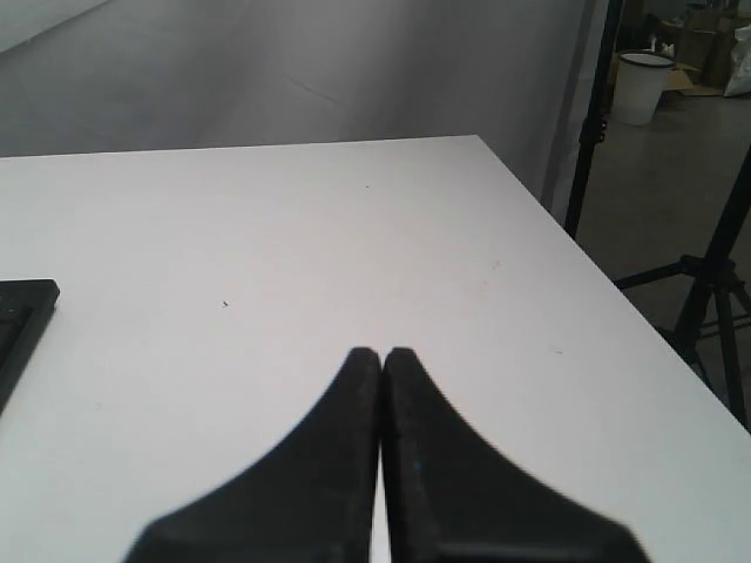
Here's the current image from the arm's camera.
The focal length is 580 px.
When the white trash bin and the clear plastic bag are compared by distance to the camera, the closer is the white trash bin.
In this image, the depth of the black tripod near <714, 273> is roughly 102.2 centimetres.
